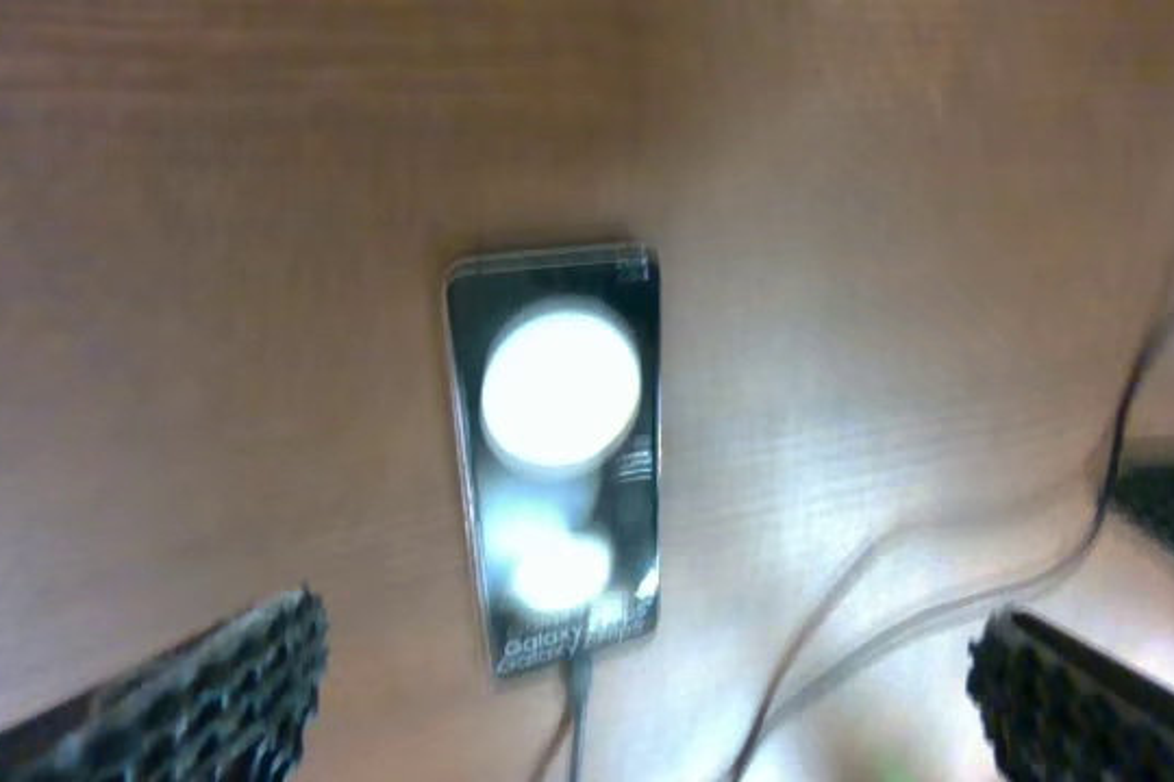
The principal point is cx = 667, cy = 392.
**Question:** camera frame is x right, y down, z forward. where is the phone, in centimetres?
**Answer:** (-3.7, -2.7, 22.6)

